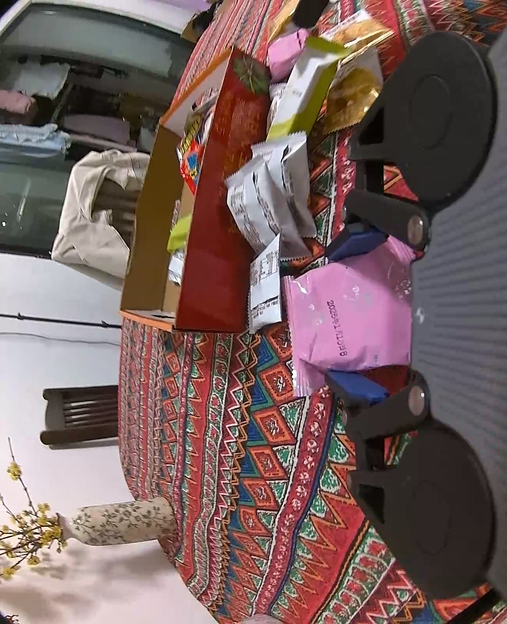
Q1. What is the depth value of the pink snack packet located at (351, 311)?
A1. 13.3 cm

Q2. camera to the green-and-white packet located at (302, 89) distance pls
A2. 17.1 cm

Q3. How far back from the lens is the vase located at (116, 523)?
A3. 31.5 cm

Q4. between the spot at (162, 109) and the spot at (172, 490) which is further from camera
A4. the spot at (162, 109)

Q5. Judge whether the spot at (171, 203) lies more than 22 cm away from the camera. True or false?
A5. true

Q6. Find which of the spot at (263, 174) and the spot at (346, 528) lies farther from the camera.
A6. the spot at (263, 174)

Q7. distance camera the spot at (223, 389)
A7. 29.2 cm

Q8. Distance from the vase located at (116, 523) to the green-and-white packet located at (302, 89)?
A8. 56.4 cm

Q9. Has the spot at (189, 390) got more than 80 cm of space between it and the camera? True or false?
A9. false

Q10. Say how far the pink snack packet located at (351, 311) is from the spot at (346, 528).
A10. 15.2 cm

